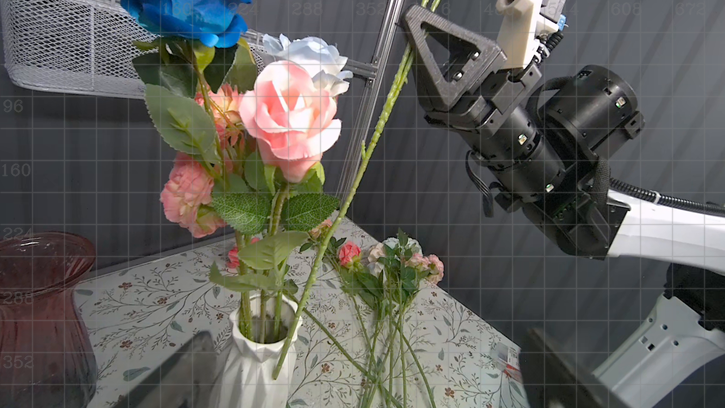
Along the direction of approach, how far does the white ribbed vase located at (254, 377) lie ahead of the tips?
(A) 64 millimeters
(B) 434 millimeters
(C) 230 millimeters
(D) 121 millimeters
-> (D) 121 millimeters
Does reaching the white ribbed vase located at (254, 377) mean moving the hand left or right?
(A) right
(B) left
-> (B) left
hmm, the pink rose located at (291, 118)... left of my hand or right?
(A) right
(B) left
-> (B) left
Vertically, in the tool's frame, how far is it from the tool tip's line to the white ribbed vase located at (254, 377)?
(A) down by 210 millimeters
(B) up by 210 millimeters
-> (A) down by 210 millimeters
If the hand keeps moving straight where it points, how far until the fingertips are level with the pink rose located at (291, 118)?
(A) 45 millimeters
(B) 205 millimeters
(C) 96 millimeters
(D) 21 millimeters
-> (C) 96 millimeters
